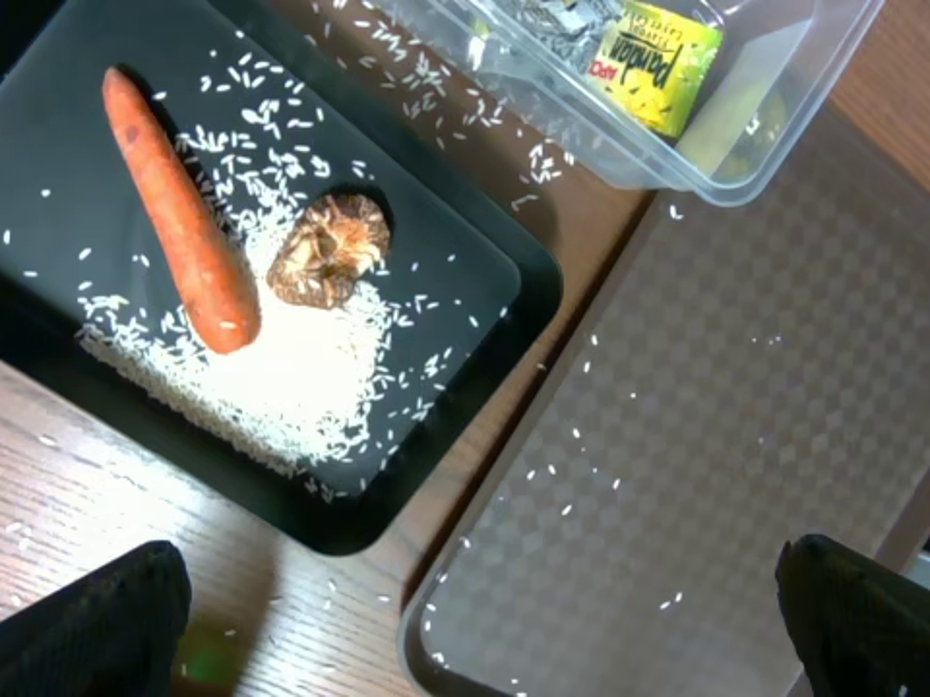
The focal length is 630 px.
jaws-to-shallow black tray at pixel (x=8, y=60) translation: 8.3 in left, 2.6 in up, 9.1 in forward
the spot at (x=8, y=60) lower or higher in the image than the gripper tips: higher
